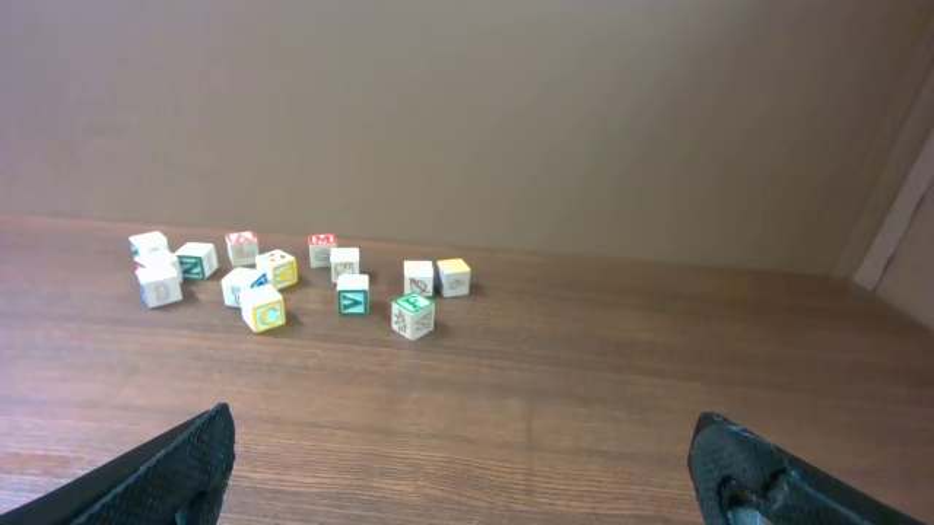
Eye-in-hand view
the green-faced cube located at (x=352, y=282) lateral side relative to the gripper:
Left.
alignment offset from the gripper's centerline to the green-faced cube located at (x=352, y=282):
Left by 11.1 cm and down by 14.2 cm.
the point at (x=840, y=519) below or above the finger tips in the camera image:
Below.
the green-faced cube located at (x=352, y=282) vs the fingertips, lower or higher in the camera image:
Higher.
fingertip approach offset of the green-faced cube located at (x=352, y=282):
34.6 cm.
